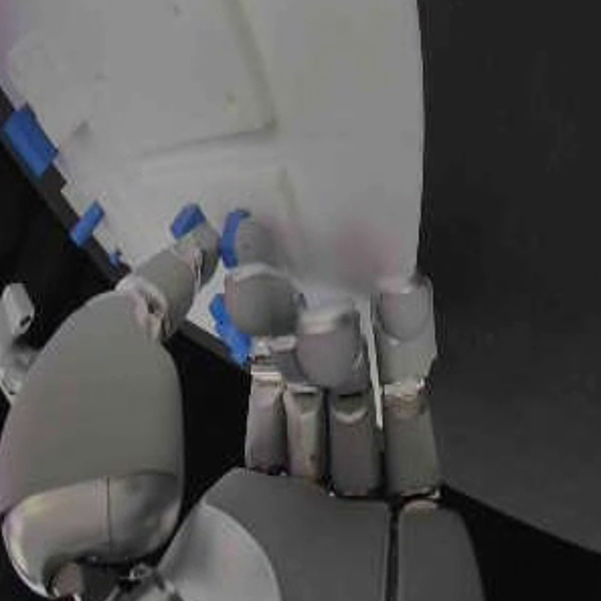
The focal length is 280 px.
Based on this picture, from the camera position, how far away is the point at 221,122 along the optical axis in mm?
95

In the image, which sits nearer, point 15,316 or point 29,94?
point 29,94

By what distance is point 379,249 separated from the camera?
0.386 feet

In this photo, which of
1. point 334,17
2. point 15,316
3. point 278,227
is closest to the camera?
point 334,17

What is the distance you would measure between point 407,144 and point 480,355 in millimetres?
100

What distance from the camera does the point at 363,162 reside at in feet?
0.31

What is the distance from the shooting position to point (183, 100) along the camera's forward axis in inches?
3.68

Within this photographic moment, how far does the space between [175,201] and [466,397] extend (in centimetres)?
21.2

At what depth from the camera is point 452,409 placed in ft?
0.60

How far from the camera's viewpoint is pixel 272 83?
0.09m

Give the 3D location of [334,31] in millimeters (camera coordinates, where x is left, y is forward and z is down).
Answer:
(-13, 67, -62)

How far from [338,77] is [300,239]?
0.06m

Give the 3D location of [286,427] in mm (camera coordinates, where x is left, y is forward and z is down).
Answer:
(4, 99, 38)

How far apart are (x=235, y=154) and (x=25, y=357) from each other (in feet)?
1.19

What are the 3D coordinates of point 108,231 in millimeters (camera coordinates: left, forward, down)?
(214, 256, -66)

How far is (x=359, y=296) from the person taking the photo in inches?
5.59

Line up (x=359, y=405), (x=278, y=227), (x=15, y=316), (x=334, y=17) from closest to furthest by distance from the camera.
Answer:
(x=334, y=17) → (x=359, y=405) → (x=278, y=227) → (x=15, y=316)

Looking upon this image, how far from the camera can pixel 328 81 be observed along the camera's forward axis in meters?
0.08

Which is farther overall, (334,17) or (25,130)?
(25,130)

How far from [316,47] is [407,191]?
49 mm

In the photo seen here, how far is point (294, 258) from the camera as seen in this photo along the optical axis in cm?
13.5

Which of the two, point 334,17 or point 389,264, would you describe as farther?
point 389,264

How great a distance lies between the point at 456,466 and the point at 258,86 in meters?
0.31
